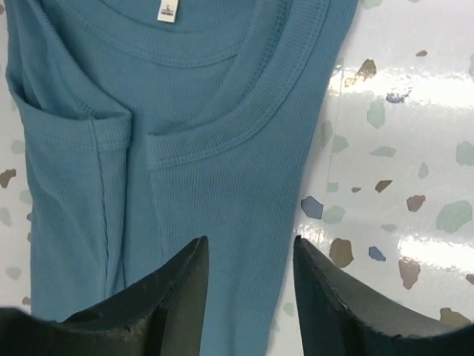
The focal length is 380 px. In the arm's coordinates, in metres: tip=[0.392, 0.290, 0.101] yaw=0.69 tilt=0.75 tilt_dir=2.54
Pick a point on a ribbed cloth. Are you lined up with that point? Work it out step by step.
Ribbed cloth: pixel (170, 131)
Where the gripper would land if lowered vertically: (285, 210)
Error right in the picture: about -0.071 m
Error up in the picture: about 0.047 m
Picture right, in the arm's axes = (cos(yaw), sin(yaw)) = (cos(0.69), sin(0.69)) = (0.771, 0.637)
Picture up, in the arm's axes = (-sin(yaw), cos(yaw)) = (-0.637, 0.771)
Move = error right * picture right + error up * picture up = -0.071 * (0.771, 0.637) + 0.047 * (-0.637, 0.771) = (-0.085, -0.009) m
New position = tip + move = (0.392, 0.290) + (-0.085, -0.009) = (0.307, 0.281) m
Length of the move = sqrt((-0.085)^2 + (-0.009)^2) = 0.085 m
Lined up (within 0.02 m)? 0.085 >= 0.02, so no
